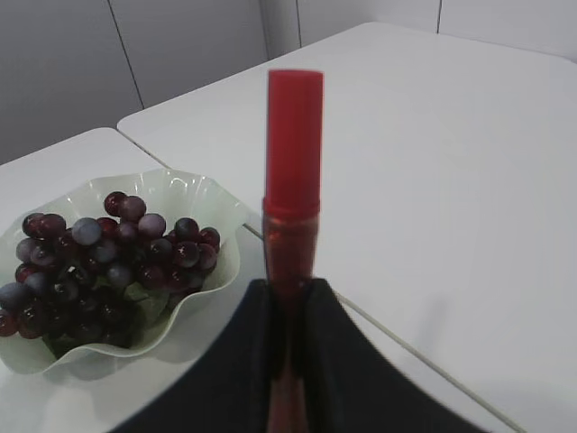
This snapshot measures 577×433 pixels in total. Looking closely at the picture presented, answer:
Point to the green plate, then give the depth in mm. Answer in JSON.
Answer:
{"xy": [212, 203], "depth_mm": 414}

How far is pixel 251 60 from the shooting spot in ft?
4.153

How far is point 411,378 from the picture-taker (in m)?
0.303

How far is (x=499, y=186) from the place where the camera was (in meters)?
0.461

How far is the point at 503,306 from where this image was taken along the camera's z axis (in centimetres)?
34.1

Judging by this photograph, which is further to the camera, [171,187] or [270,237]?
[171,187]

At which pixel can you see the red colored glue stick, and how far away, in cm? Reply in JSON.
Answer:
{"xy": [293, 172], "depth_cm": 9.6}

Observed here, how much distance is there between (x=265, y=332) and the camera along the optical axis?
9.1cm

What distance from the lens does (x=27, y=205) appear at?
0.525m

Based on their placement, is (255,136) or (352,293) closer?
(352,293)

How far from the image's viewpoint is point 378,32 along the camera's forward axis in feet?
3.002

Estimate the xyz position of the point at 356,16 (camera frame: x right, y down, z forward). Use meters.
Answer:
(0.151, -0.418, 1.021)

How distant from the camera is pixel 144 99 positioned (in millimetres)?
1083

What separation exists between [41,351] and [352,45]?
750 mm

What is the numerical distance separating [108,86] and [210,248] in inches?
32.22

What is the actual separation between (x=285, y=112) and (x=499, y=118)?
556 mm

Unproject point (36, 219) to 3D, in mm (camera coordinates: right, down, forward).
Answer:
(-179, 15, 315)

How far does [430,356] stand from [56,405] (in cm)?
26.5

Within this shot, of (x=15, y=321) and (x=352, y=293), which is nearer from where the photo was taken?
(x=15, y=321)
